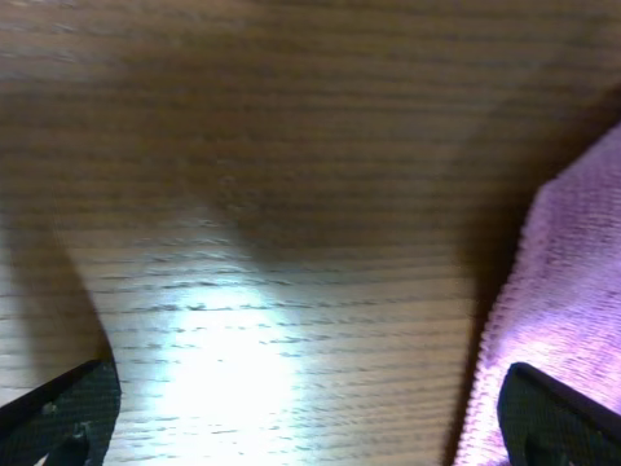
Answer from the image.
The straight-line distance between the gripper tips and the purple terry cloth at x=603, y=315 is 8.3cm.
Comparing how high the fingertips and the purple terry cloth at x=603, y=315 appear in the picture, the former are lower.
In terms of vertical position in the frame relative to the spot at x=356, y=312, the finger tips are further down.
